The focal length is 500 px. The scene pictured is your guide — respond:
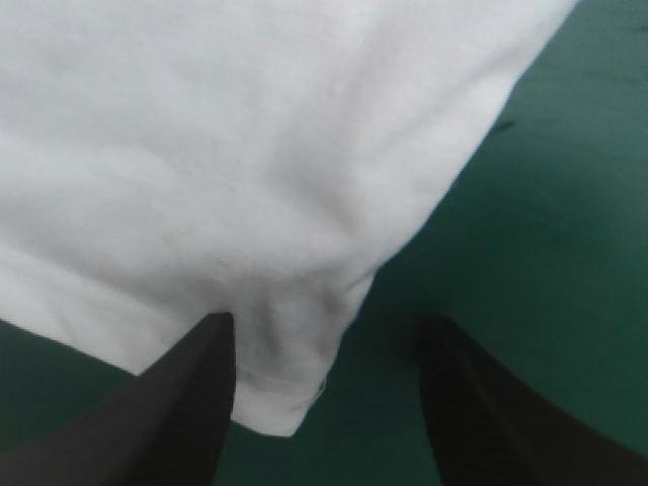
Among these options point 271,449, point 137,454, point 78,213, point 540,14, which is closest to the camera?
point 137,454

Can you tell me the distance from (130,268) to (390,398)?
7.8cm

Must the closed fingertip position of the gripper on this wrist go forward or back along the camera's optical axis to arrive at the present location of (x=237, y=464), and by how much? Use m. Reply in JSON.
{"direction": "forward", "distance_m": 0.035}

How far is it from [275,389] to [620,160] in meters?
0.100

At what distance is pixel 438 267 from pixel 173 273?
0.067 meters

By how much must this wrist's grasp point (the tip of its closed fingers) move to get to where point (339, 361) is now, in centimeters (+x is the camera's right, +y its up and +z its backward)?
(0.3, -0.6, -1.3)

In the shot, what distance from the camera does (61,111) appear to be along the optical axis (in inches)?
4.48

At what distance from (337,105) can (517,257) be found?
2.13 inches

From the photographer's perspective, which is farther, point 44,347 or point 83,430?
point 44,347

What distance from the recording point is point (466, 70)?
0.099 m

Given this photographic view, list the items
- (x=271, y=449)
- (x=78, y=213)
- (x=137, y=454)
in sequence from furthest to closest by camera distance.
(x=271, y=449) → (x=78, y=213) → (x=137, y=454)

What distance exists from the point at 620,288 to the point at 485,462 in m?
0.060

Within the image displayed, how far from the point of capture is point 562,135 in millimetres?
103

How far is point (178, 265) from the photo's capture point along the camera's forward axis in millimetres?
128

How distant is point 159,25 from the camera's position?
0.103 metres

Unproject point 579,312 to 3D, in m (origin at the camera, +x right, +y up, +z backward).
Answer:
(0.061, -0.022, -0.120)

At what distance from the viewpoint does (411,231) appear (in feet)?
0.377

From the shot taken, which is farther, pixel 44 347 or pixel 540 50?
pixel 44 347

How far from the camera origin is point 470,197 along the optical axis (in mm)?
111

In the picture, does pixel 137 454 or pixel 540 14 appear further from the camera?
pixel 540 14

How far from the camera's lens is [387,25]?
9.7 cm

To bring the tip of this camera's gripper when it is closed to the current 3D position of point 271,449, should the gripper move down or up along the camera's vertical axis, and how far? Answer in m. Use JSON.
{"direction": "down", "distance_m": 0.037}

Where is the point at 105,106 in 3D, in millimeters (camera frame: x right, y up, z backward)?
(-48, 25, -112)

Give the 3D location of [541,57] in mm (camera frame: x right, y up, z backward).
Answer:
(42, 31, -97)

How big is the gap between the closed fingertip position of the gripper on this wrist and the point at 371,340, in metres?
0.014

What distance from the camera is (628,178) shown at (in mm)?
105

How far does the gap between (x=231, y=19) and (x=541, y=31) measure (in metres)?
0.060
